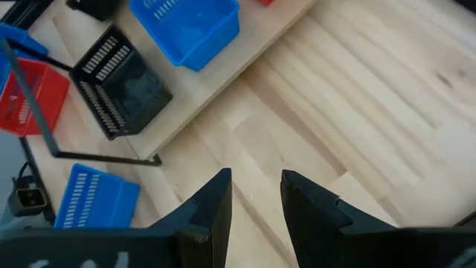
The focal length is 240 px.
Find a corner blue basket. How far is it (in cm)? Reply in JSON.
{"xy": [100, 198], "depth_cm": 43.7}
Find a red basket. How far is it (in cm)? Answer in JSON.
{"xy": [48, 83], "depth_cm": 47.9}
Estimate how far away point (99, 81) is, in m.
0.416
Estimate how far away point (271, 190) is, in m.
0.349
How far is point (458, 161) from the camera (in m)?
0.287
